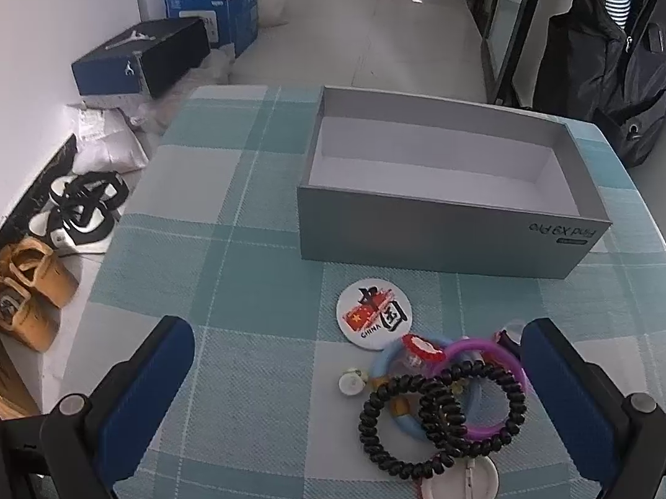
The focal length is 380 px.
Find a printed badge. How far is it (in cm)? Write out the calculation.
Position in the image: (373, 312)
Edges: (341, 333), (403, 292)
Span in pixels = √((403 − 341)² + (333 − 292)²) = 74 px
Physical span ≈ 4.3 cm
Distance from the camera = focal length × physical span ÷ span in pixels = 380 × 4.3 ÷ 74 = 22.1 cm
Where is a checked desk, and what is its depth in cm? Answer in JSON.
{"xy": [245, 227], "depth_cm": 24.3}
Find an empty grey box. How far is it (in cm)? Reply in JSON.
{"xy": [452, 221], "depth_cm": 19.5}
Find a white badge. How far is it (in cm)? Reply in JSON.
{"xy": [460, 488], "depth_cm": 14.9}
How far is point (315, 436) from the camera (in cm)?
16.5
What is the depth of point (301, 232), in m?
0.211
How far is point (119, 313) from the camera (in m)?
0.191
